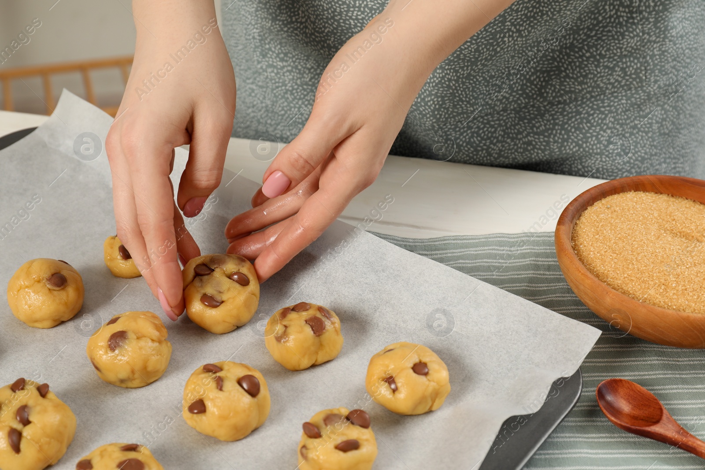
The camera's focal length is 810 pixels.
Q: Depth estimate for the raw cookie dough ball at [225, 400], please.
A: The depth is 36.5 cm.
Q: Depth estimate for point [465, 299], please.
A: The depth is 41.2 cm.
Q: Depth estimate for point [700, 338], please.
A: The depth is 36.9 cm.
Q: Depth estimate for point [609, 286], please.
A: The depth is 38.3 cm.
